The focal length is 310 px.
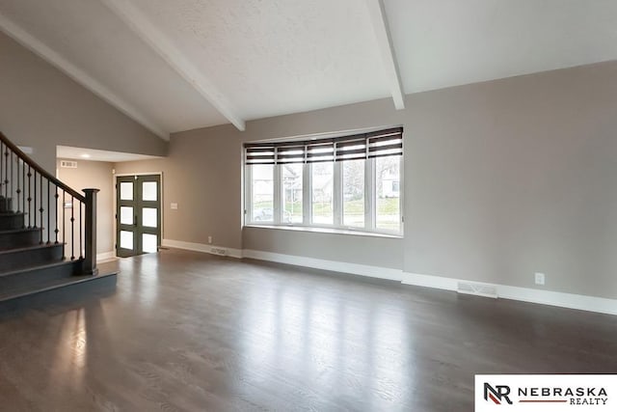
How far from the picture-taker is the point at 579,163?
332 centimetres

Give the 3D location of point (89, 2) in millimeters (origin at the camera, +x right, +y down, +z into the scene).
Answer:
(-2768, -2568, 3867)

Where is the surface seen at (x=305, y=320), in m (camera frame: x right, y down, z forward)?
(-0.03, 1.15, 3.07)

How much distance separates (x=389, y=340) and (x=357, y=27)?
3233mm

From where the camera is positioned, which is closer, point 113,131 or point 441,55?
point 441,55

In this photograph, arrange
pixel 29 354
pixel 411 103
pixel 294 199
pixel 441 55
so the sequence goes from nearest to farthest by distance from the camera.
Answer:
pixel 29 354 → pixel 441 55 → pixel 411 103 → pixel 294 199

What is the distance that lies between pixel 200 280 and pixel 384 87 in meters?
3.77

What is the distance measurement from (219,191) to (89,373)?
14.2 ft

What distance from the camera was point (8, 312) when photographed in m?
3.17

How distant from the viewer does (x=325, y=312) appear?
10.8 feet

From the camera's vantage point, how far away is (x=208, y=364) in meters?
2.29

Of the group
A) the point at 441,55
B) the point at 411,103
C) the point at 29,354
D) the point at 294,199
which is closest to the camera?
the point at 29,354

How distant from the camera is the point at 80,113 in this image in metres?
5.43

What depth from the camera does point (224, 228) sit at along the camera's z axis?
620 cm

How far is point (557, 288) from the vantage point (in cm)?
346

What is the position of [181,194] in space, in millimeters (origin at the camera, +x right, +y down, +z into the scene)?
(-2804, -256, 6777)

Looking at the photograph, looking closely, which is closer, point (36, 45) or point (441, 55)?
point (441, 55)

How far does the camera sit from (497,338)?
108 inches

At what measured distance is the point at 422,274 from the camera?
4.24 metres

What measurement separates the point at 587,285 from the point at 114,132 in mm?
7617

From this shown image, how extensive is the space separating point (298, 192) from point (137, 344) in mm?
3738

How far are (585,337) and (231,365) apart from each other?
10.1ft

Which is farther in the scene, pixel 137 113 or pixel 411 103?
pixel 137 113
